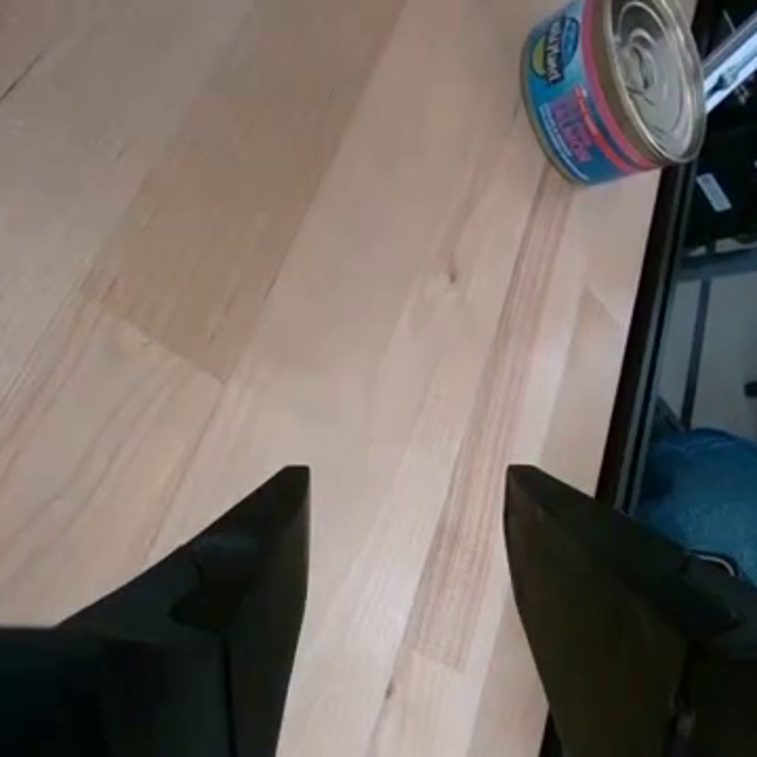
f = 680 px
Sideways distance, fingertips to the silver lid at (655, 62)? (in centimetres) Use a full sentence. To line the gripper up with the silver lid at (655, 62), it needs to move 13 centimetres to the right.
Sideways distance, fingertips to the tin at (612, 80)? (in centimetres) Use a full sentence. To line the gripper up with the tin at (612, 80), it needs to move 10 centimetres to the right.
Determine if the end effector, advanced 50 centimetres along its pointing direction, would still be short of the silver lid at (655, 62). No.
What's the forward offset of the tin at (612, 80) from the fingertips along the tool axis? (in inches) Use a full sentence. In the pointing direction, the distance still to close between the jaws and the tin at (612, 80) is 8 inches.
